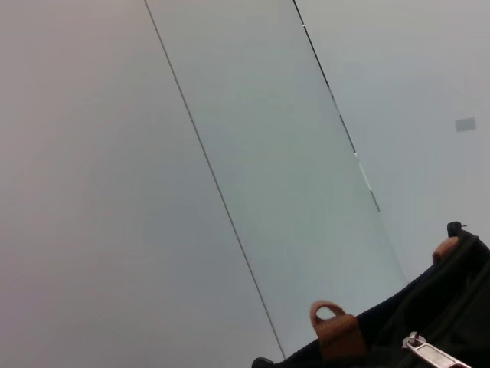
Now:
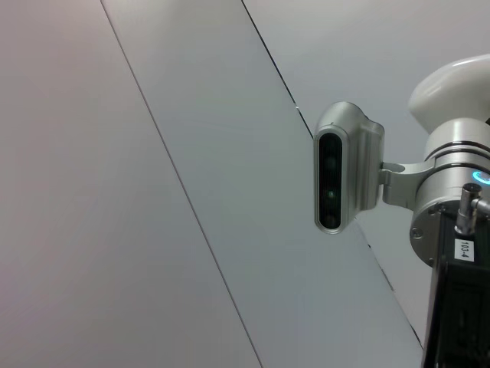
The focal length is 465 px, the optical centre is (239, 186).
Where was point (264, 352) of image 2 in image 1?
[254, 258]
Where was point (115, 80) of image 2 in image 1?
out of view
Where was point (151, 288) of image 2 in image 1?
[146, 190]
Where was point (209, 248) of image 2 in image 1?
[205, 155]
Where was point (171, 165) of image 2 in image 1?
[168, 68]
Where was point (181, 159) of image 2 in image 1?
[179, 61]
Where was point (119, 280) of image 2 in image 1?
[114, 179]
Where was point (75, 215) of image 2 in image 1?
[69, 109]
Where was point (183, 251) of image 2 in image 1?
[179, 157]
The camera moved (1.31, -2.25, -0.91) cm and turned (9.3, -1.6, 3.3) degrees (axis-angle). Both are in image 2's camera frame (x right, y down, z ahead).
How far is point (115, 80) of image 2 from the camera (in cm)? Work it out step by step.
Match in image 1: out of view, so can't triangulate
Estimated depth ~ 67.8 cm
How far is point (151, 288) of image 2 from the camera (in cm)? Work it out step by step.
Match in image 1: (146, 190)
Lens distortion: small
With the camera's turn undone = (146, 190) rotated by (-9.3, 1.6, -3.3) degrees = (161, 271)
Disparity in y = 271 - 288 = -17 px
Pixels from centre = 271 - 186 = 85 px
Depth = (focal length * move down - pixels from centre * move ahead) / disparity = (465 * (-2.25) - 85 * (-0.91)) / (-17) = (-1046.25 - (-77.35)) / (-17) = -968.9 / (-17) = 57.0 cm
